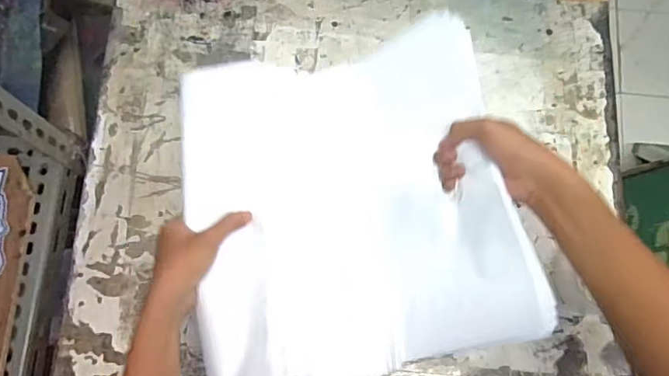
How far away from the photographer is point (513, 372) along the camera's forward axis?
59.6cm

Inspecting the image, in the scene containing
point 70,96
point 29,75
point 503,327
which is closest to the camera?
point 503,327

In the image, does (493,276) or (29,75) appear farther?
(29,75)

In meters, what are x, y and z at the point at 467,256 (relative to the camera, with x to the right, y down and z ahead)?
(0.130, 0.067, 0.474)

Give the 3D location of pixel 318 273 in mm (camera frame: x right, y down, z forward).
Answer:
(-17, 90, 505)

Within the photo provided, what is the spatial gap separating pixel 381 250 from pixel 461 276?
8.8 cm

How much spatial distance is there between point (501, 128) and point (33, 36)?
2.816 ft

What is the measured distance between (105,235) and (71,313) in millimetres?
104

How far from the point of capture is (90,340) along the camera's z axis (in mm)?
598

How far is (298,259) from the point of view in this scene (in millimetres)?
509

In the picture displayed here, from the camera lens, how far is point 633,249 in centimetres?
40.5

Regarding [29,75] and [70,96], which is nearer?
[29,75]

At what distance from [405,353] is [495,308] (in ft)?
0.331

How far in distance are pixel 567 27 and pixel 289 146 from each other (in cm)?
45.0

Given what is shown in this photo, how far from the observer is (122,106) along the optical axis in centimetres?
67.8

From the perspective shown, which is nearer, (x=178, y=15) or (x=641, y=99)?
(x=178, y=15)

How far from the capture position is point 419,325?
0.484 m

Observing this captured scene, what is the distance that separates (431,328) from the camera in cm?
47.7

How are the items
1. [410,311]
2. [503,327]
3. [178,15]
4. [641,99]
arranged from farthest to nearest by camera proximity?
1. [641,99]
2. [178,15]
3. [410,311]
4. [503,327]

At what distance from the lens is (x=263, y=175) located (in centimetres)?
55.7

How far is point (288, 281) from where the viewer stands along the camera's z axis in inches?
19.42

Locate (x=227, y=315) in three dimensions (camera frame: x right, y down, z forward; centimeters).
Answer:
(-10.9, 13.0, 49.2)

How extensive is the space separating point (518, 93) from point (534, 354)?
0.351 m
